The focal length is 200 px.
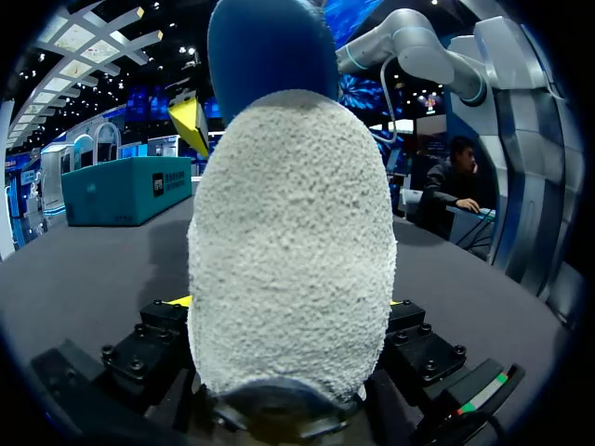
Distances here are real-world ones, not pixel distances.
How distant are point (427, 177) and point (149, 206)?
5.143ft

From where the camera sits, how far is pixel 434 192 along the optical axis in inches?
40.31

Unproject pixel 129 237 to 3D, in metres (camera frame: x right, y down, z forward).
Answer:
(-0.283, 0.026, 0.259)

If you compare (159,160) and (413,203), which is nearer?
(159,160)

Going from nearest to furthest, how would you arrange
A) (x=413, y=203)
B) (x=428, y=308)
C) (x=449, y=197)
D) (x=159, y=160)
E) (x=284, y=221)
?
(x=284, y=221) < (x=428, y=308) < (x=159, y=160) < (x=449, y=197) < (x=413, y=203)

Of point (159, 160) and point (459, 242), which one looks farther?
point (459, 242)

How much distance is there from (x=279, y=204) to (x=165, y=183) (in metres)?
0.509

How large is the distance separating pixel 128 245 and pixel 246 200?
0.308m

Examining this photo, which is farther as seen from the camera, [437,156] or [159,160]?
[437,156]

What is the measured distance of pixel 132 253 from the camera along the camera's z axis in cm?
21.0

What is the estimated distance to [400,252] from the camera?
0.848 ft

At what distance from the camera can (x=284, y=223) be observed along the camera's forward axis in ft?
0.142

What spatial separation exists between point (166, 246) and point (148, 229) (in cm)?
10.7

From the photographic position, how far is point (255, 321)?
0.131ft

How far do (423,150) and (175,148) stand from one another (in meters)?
6.261

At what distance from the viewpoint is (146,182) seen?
13.07 inches

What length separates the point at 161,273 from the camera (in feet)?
0.585

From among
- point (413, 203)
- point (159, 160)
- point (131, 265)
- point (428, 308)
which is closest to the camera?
point (428, 308)

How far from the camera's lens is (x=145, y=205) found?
333 millimetres

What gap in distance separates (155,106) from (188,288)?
6044 millimetres

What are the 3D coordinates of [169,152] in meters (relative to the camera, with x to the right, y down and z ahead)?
(-3.344, -1.917, 4.420)

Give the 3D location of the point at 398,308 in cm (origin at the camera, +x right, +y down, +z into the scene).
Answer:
(4.6, 3.7, 7.0)

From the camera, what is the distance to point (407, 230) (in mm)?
356
